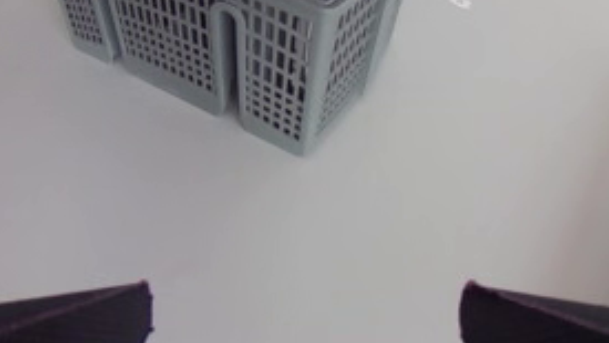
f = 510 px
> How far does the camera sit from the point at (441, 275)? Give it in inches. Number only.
10.7
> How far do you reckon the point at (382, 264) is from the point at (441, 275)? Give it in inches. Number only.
1.4
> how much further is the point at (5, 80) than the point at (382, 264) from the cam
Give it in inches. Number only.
2.3
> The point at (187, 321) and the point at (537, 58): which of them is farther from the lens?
point at (537, 58)
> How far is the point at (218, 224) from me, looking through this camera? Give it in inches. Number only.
11.0
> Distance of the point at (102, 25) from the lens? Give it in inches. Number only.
11.8
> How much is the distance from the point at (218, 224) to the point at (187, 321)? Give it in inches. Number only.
2.3
